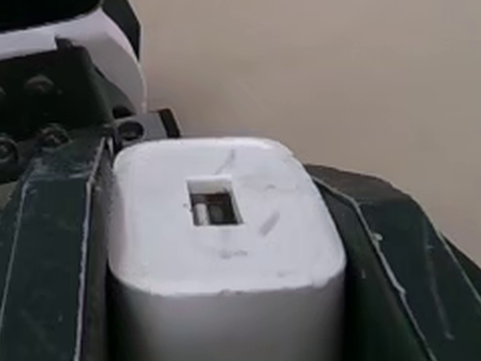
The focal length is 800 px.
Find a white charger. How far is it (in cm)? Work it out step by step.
Location: (224, 241)
Opposite edges: (119, 353), (339, 347)
Size in the image = √((339 - 119)² + (353 - 347)²) = 220 px
Physical size ≈ 2.0 cm
Depth = focal length · physical size / size in the image = 800 · 2.0 / 220 = 7.3 cm
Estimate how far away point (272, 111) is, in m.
0.29
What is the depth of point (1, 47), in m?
0.18
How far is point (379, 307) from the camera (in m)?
0.07
